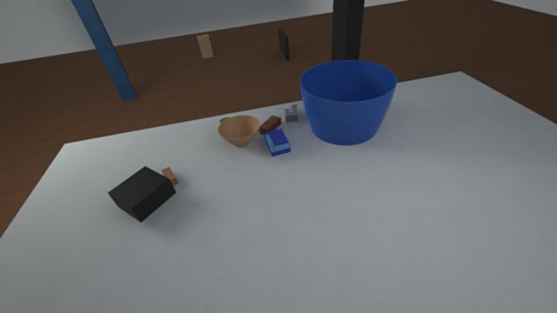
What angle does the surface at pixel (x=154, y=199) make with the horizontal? approx. 90°
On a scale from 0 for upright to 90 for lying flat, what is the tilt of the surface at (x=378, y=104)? approx. 5°
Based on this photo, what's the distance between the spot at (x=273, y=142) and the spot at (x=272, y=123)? approx. 103 millimetres
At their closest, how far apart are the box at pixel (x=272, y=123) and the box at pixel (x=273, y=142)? approx. 18 millimetres
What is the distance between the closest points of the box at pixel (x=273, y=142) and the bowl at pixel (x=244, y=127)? approx. 19 millimetres
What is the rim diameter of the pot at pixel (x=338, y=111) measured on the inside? approx. 246 millimetres
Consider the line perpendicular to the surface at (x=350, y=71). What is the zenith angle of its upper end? approx. 84°
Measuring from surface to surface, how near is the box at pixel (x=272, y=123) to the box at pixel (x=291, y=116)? approx. 14 millimetres
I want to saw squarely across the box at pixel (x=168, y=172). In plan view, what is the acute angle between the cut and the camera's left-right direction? approx. 32°
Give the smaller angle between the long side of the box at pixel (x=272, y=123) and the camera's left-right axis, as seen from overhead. approx. 59°
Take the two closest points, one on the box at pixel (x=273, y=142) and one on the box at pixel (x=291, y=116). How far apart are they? approx. 74 millimetres
